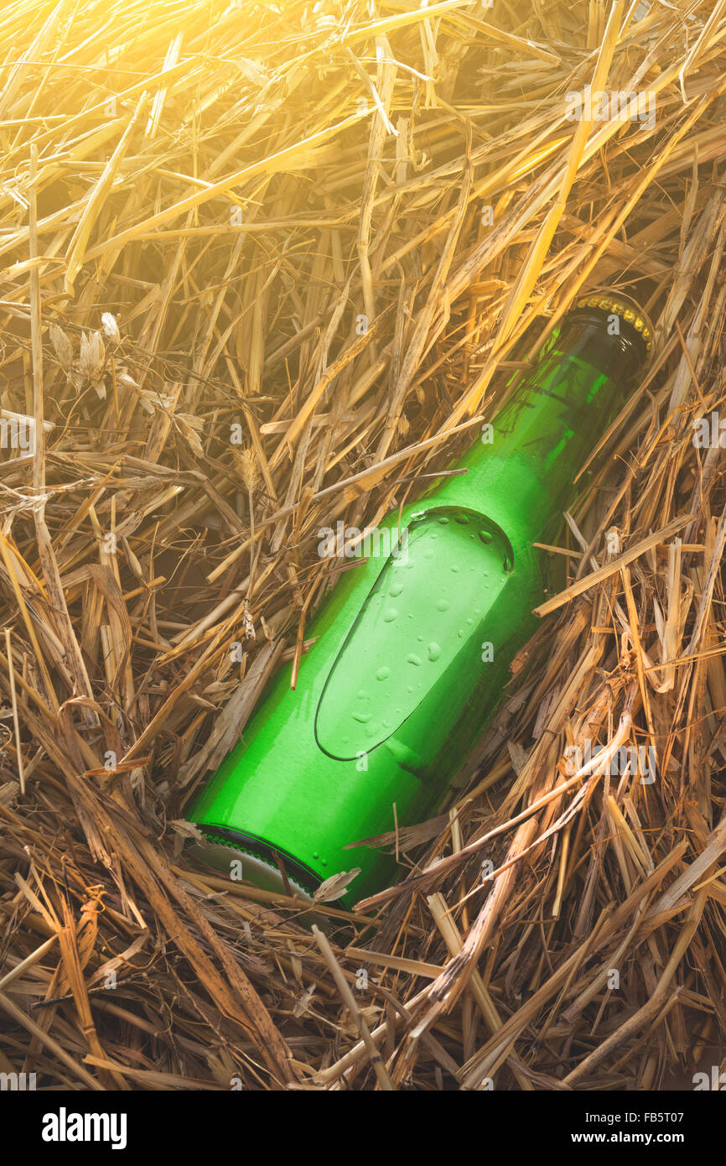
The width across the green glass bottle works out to 0.067m.
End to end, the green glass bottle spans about 0.241m.
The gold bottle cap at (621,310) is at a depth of 0.412m.
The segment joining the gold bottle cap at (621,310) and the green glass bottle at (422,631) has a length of 0.140m.
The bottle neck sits 0.420m from the camera.
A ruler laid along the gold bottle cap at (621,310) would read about 0.026m.
